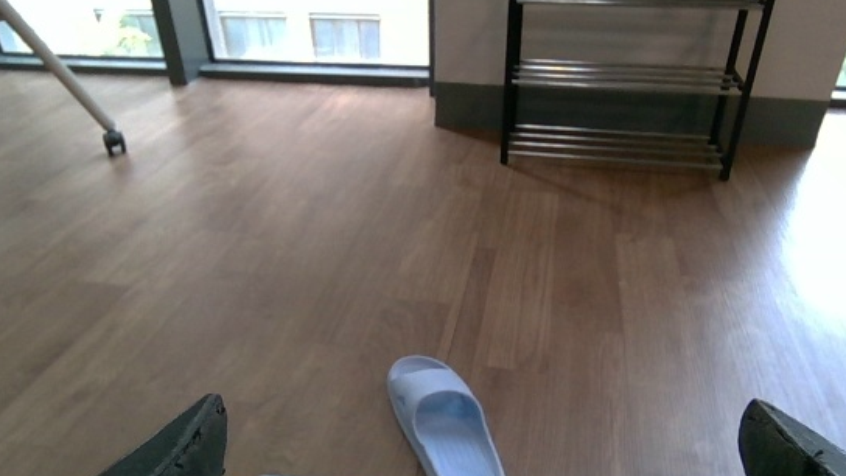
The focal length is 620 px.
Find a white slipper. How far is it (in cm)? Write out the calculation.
Position in the image: (440, 417)
Edges: (414, 450), (484, 416)
Size in the image = √((484 − 414)² + (450 − 416)²) = 78 px
Physical size ≈ 9.1 cm
Distance from the camera = focal length × physical size / size in the image = 620 × 9.1 / 78 = 72.3 cm
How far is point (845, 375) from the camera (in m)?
0.828
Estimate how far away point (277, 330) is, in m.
0.918
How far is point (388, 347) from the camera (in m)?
0.886
